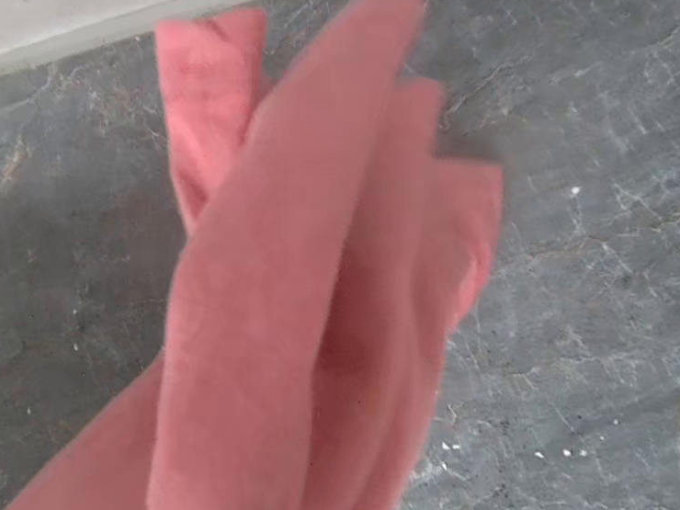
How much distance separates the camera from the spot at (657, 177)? 36.3 centimeters.
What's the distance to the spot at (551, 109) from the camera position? 38.0 centimeters.
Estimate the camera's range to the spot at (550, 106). 38.0 centimeters.
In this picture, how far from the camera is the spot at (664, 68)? 37.0 centimeters.
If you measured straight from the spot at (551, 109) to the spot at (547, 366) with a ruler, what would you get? 13.7 centimeters.
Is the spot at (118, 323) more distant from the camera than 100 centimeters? No.
